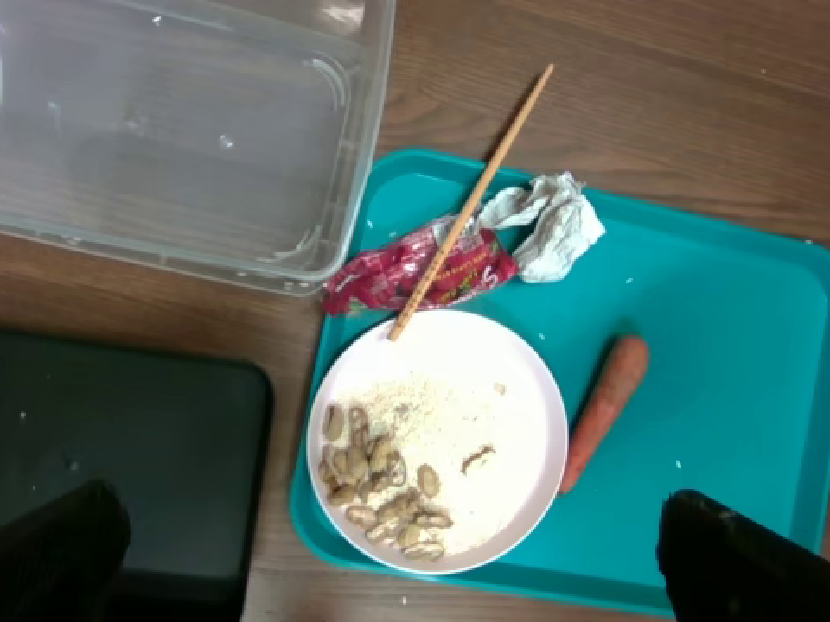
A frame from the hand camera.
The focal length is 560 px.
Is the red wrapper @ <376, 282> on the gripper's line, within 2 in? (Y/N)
N
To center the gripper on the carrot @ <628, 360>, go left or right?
Right
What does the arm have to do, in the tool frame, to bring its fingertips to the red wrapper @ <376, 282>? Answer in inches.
Left: 0.5 in; down: 3.1 in; forward: 11.2 in
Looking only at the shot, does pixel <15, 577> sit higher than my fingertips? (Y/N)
N
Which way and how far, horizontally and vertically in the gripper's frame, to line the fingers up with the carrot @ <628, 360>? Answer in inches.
Right: 6.7 in; down: 5.4 in
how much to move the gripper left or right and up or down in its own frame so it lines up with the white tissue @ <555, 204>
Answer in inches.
Right: 4.2 in; down: 1.1 in
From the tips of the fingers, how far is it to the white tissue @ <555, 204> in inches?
12.4 in
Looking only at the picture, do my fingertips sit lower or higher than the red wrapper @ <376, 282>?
Lower
